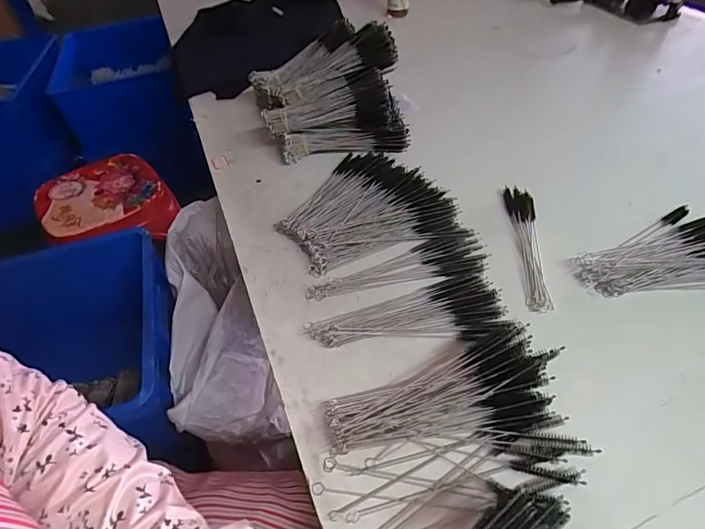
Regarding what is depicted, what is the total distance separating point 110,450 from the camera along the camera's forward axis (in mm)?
286

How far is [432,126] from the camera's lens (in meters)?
0.866

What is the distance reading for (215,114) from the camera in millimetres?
851

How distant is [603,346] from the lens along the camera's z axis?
0.443 meters

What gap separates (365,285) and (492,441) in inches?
8.65

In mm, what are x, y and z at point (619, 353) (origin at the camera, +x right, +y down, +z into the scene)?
(270, 90, 436)

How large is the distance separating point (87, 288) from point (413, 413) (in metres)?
0.833

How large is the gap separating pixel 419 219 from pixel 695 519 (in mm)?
387

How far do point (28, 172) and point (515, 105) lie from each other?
5.600 ft

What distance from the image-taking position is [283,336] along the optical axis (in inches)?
18.84

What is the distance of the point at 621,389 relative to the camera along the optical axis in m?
0.410

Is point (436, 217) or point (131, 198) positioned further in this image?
point (131, 198)

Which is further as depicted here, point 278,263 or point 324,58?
point 324,58

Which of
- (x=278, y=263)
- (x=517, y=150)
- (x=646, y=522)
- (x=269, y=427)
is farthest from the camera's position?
(x=517, y=150)

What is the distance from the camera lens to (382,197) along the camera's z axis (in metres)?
0.589

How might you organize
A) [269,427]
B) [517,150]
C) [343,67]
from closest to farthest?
[343,67], [269,427], [517,150]

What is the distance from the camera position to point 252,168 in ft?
2.307

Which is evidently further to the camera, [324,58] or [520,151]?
[520,151]

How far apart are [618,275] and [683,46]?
76.7cm

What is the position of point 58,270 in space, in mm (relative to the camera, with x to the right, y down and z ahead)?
(-619, 13, 908)

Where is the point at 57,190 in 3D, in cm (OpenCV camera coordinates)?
(-71.7, -17.9, 105.0)

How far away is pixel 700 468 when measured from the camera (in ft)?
1.176

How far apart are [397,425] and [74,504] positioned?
9.60 inches
